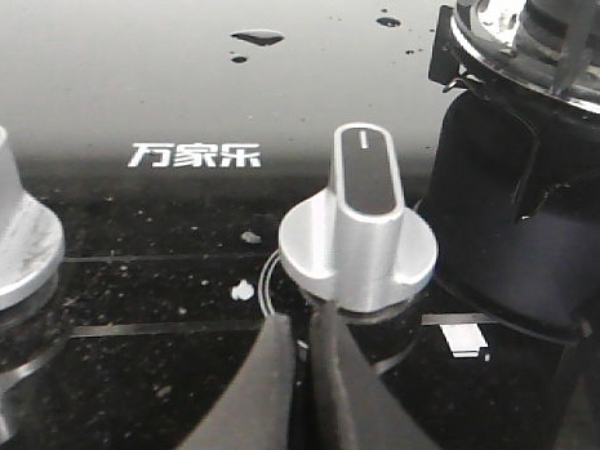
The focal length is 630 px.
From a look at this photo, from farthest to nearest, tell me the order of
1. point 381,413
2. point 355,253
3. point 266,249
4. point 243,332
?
point 266,249
point 243,332
point 355,253
point 381,413

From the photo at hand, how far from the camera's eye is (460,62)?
305mm

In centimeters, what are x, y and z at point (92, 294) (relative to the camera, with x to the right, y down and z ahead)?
(-5.7, 1.9, 17.6)

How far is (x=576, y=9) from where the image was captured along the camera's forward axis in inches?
9.68

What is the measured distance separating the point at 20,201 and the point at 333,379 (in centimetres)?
11.8

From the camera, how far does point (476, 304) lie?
0.18 m

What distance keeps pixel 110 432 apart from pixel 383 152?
0.09 meters

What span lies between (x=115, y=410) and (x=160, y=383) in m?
0.01

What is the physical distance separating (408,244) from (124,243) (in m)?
0.09

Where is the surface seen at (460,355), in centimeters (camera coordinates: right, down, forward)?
(4.1, 3.3, 16.5)

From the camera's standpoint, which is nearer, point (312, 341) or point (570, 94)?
point (312, 341)

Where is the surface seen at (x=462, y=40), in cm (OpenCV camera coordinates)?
(8.1, -9.1, 31.0)

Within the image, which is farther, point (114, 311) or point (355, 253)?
point (114, 311)

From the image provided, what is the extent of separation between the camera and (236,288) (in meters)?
0.18

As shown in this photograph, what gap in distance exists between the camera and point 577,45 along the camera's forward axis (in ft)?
0.84

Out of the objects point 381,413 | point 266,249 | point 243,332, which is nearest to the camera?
point 381,413

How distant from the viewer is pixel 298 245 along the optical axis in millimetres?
161

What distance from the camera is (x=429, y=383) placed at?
0.519ft

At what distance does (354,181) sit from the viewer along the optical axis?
6.01 inches

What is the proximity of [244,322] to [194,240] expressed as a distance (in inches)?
1.40

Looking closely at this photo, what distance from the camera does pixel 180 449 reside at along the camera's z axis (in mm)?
74

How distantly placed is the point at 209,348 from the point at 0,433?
0.05m

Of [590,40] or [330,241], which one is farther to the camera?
[590,40]
